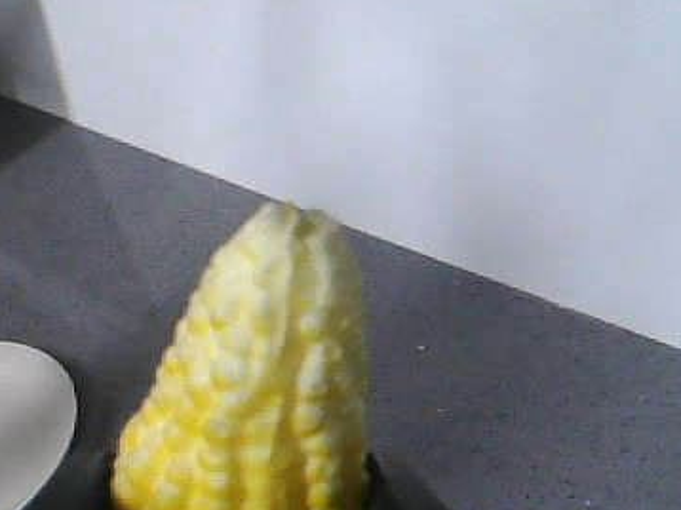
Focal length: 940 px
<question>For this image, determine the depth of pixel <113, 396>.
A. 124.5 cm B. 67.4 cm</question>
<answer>B. 67.4 cm</answer>
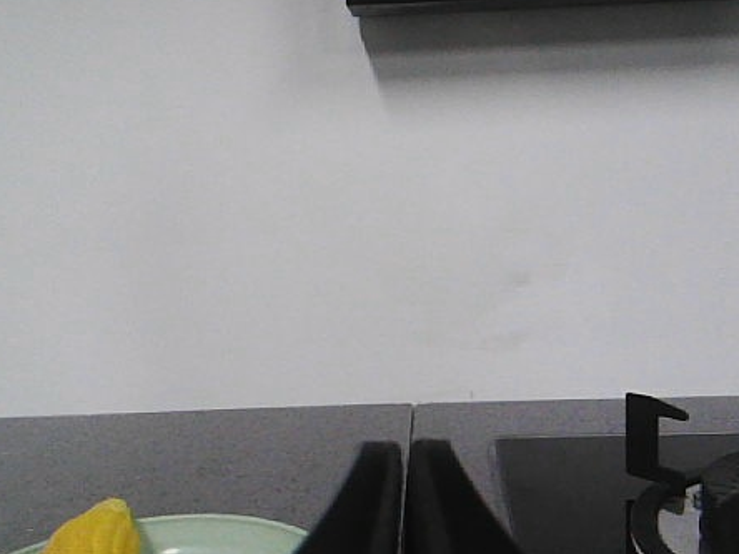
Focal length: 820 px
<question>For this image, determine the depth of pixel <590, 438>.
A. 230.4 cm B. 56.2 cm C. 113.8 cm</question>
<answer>B. 56.2 cm</answer>
